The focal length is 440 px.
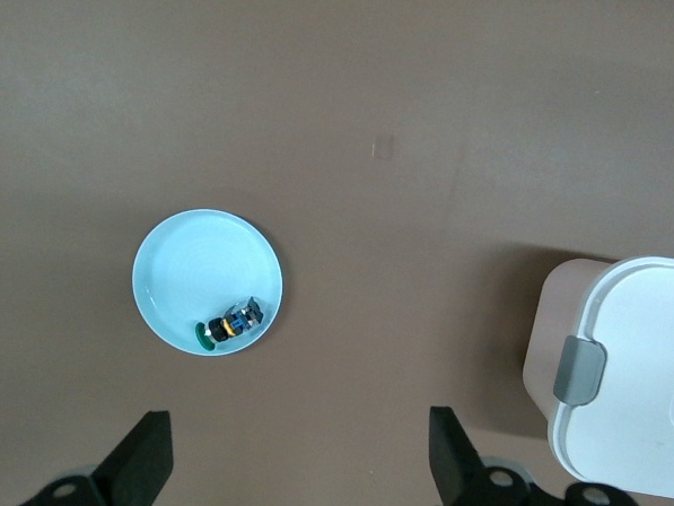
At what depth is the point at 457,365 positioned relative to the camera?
22.77 inches

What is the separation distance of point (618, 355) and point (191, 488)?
554 mm

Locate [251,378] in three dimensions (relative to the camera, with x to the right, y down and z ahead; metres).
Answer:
(-0.114, 0.166, 0.577)

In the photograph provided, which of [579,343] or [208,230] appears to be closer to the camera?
[579,343]

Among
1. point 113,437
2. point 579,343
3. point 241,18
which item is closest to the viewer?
point 579,343

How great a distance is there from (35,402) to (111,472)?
1.962 feet

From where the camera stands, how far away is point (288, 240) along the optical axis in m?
0.550

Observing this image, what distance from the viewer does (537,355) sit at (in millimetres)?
511

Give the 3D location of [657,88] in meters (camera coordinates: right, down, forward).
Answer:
(0.386, -0.198, 0.528)

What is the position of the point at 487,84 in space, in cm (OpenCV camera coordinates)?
(18.0, -20.3, 52.4)

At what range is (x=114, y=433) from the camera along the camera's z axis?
23.11 inches

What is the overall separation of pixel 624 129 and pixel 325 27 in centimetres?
38.3

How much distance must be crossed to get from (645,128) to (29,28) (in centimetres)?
74.8

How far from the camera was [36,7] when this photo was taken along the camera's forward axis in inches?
19.84

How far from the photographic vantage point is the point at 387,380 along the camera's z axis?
58.0 centimetres

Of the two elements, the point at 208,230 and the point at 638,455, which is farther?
the point at 208,230

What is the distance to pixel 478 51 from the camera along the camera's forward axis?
0.518 m

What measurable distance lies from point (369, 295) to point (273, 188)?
0.181 metres

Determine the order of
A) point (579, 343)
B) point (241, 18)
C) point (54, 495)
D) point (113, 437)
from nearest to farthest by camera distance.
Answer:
point (54, 495) < point (579, 343) < point (241, 18) < point (113, 437)

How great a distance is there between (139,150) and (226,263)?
17.4 cm

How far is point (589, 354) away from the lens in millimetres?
410

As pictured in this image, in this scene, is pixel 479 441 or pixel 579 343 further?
pixel 479 441

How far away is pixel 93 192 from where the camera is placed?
21.14 inches
